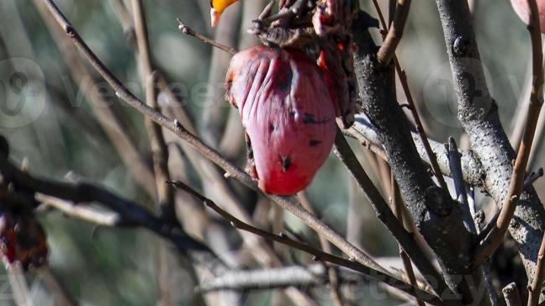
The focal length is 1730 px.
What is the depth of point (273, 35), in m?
0.849
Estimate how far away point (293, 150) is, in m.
0.841
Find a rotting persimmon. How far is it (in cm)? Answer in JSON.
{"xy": [283, 115], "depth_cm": 83.8}
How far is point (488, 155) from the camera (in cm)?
98.3
